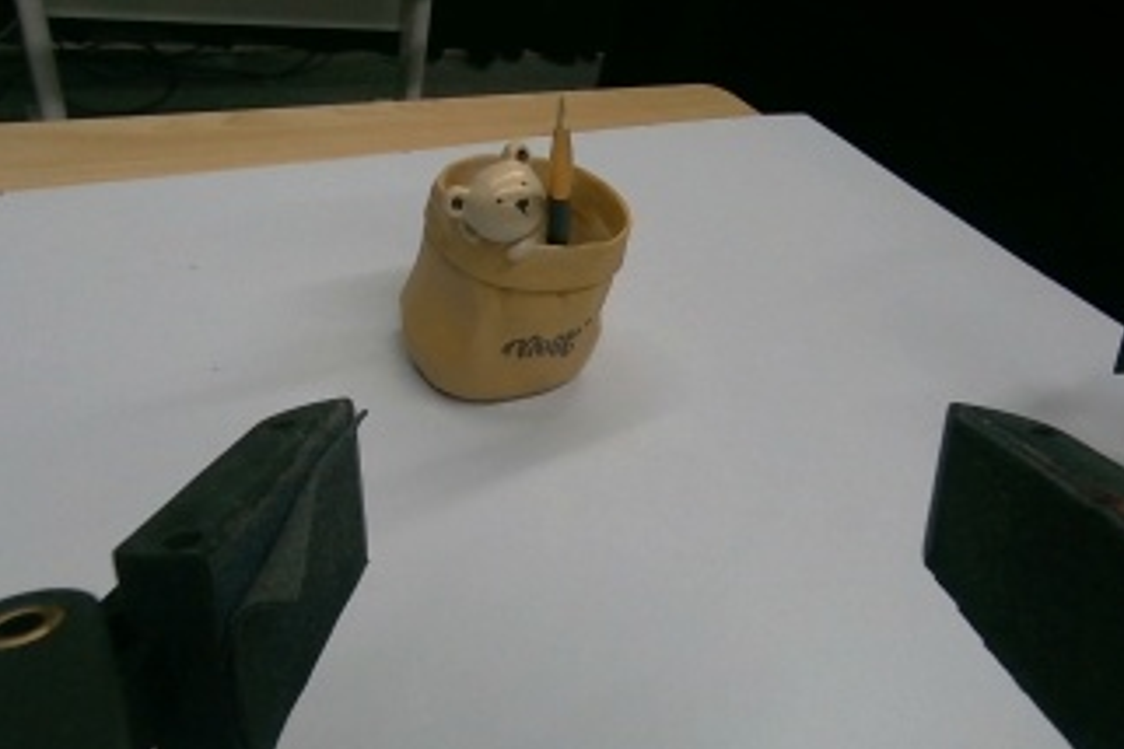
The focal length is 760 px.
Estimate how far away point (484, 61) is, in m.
2.36
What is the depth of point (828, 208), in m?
0.54
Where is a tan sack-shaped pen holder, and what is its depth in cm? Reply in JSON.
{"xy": [502, 299], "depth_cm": 28.1}
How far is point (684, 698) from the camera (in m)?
0.25
